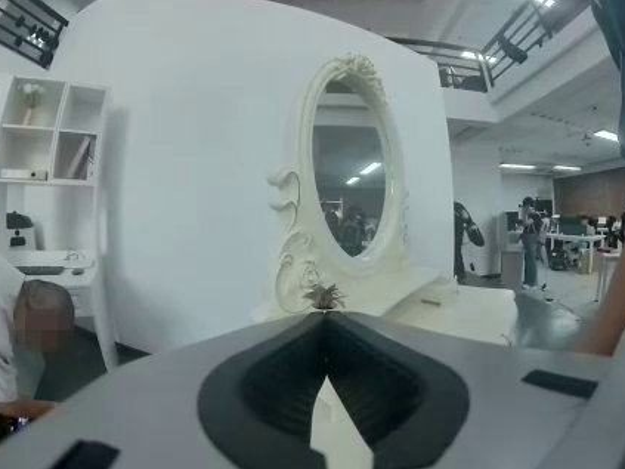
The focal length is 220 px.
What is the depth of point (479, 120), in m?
2.74
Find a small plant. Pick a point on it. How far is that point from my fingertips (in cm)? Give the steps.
Where the fingertips would meet: at (331, 309), depth ≈ 11.0 cm
Small plant: at (325, 298), depth ≈ 43.7 cm
Ahead = object depth - fingertip depth = 43.7 - 11.0 = 32.7 cm
Right of the fingertips ≈ 1.2 cm
Down from the fingertips ≈ 13.5 cm
Straight-line distance = √(ahead² + right² + down²) = √(32.7² + 1.2² + 13.5²) = 35.4 cm
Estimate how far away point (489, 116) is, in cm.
273.0
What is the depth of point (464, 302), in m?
0.68
